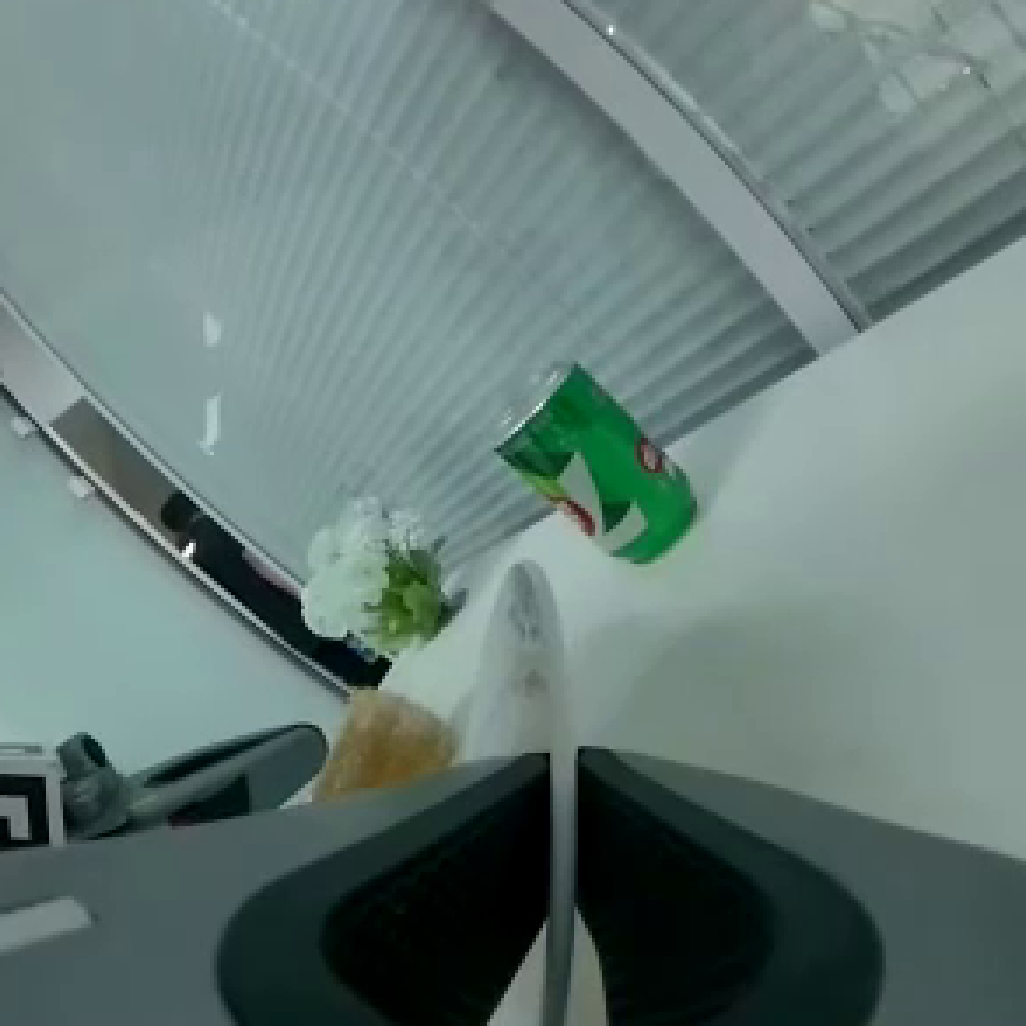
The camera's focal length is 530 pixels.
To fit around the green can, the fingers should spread 6 cm.
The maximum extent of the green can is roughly 11 cm.
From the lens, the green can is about 26 cm away.
